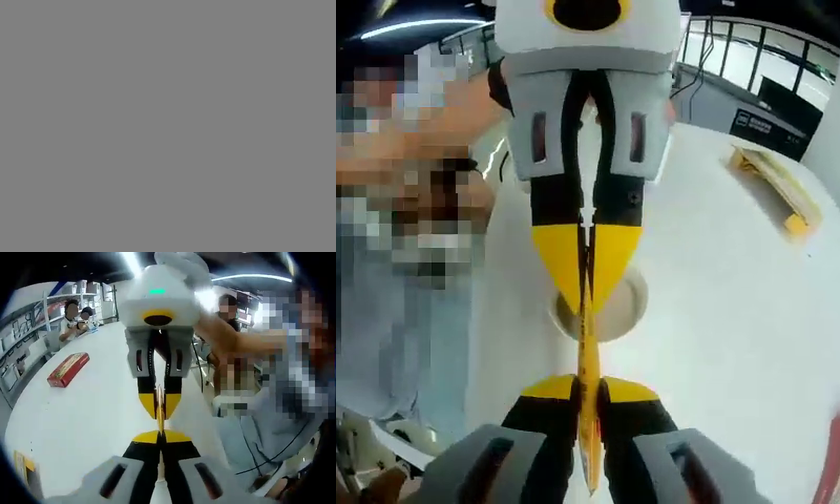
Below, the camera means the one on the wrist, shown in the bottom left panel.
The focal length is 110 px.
Straight-line distance, the white table @ (89,414) to the point at (165,406): 246 mm.
Straight-line distance, the point at (69,387) to the pouch @ (159,416): 431 mm.
Straight-line distance, the point at (184,471) to the point at (228,435): 468 mm.
Straight-line distance, the point at (140,314) to the point at (107,455): 259 mm.
The photo places the white table @ (89,414) at a depth of 250 mm.
From the lens, the point at (140,314) is about 71 mm away.
Of the pouch @ (159,416) and the point at (184,471), nearest the camera position is the point at (184,471).
